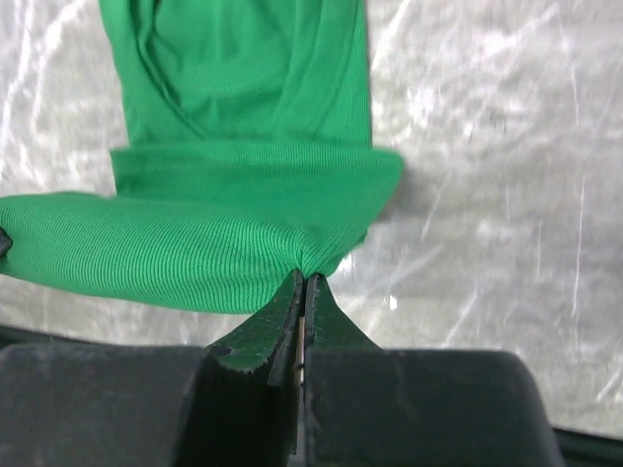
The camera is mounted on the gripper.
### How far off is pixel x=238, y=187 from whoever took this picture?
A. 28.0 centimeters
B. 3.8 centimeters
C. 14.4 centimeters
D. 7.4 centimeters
A. 28.0 centimeters

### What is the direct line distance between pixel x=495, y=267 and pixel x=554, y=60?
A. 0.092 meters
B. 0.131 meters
B. 0.131 meters

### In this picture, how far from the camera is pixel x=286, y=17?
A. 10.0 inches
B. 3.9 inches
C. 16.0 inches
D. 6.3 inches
A. 10.0 inches

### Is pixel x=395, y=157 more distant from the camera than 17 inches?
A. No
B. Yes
A. No

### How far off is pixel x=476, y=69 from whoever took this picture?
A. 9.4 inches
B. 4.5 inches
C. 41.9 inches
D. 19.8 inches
A. 9.4 inches

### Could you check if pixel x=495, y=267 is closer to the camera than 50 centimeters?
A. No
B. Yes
B. Yes

